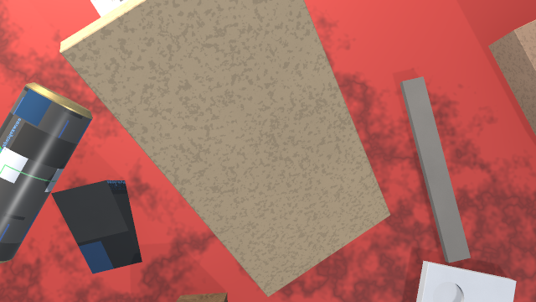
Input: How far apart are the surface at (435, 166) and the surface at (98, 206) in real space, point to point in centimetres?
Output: 27 centimeters
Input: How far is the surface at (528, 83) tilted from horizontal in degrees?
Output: 90°
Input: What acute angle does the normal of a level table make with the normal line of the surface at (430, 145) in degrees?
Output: 0°
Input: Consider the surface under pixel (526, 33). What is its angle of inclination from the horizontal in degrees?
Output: 0°
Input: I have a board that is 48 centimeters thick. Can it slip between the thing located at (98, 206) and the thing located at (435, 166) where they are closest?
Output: no
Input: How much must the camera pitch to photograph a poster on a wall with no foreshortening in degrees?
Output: 85°
